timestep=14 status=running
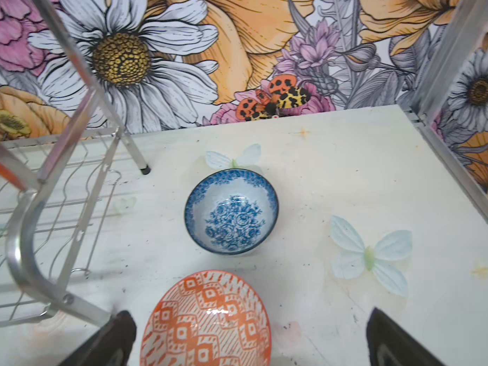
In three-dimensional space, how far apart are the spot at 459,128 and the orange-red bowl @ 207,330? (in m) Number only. 0.528
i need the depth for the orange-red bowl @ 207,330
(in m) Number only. 0.254
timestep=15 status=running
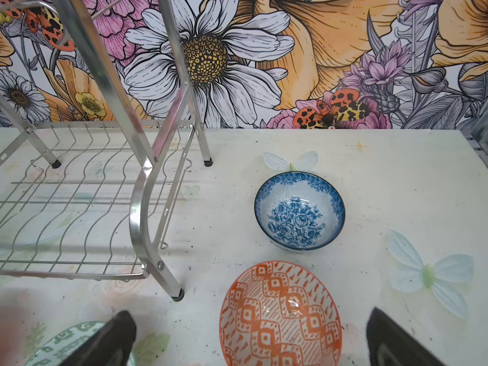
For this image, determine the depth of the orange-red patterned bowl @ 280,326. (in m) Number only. 0.265
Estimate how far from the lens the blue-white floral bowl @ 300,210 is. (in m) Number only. 0.358
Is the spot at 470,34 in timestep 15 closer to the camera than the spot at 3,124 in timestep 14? Yes
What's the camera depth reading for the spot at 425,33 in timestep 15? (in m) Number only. 0.380
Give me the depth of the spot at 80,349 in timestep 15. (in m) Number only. 0.071
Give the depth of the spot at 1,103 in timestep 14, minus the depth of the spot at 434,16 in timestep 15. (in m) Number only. 0.100
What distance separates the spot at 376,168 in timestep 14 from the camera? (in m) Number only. 0.378
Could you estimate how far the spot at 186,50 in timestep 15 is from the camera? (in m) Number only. 0.442
